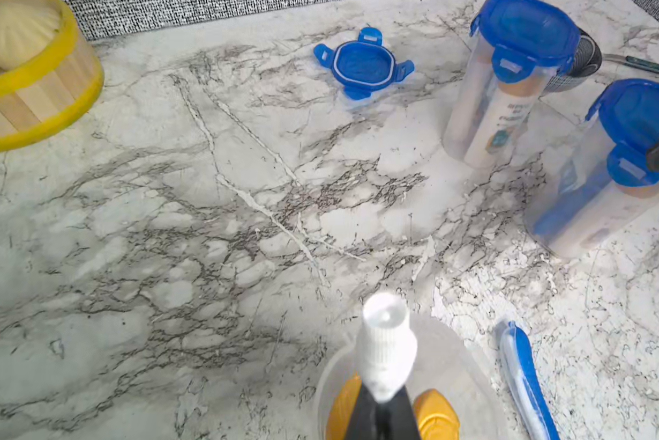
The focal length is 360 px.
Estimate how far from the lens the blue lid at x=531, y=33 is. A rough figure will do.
29 centimeters
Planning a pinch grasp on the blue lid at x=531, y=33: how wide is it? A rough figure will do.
8 centimeters
